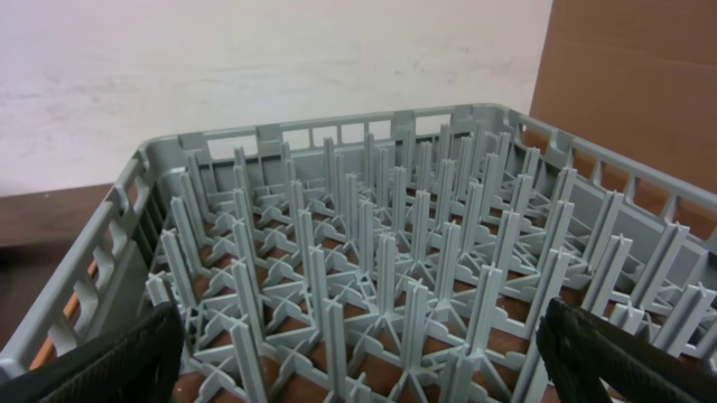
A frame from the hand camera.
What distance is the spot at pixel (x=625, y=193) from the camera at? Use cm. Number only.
35.8
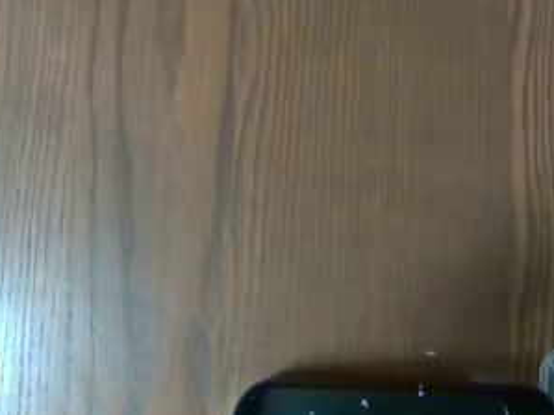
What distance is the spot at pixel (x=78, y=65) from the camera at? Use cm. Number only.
37.2
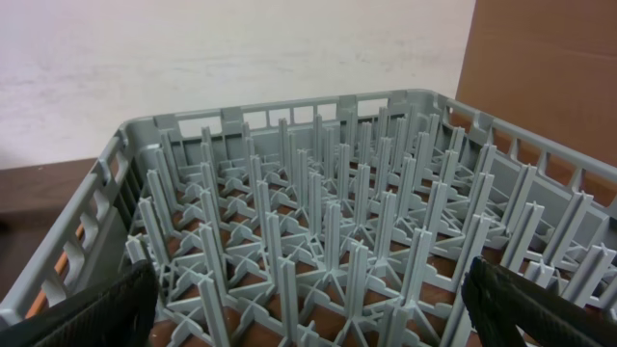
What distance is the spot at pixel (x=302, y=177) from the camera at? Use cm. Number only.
40.0
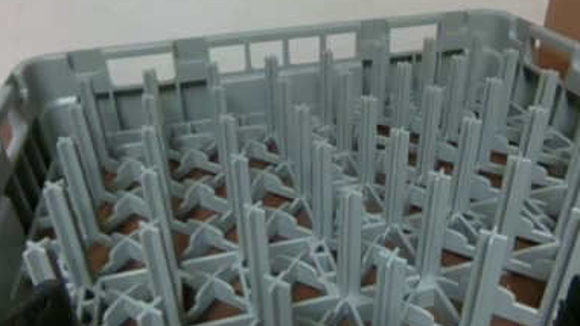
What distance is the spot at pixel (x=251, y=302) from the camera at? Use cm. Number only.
30.2
